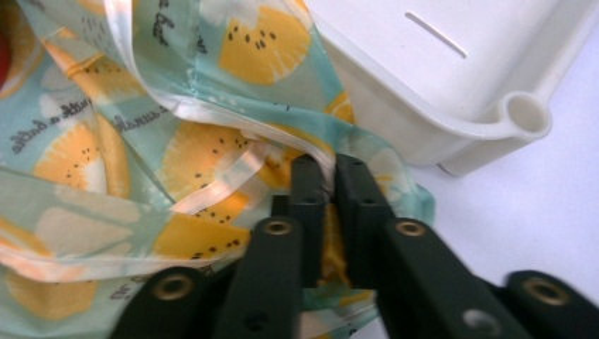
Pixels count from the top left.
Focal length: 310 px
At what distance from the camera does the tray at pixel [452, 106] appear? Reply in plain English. Approximately 5.3 in.
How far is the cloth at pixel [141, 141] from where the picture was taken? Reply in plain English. 3.8 in from the camera.
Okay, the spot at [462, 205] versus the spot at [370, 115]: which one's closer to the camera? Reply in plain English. I'd say the spot at [370, 115].
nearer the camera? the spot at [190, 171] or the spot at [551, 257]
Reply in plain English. It's the spot at [190, 171].
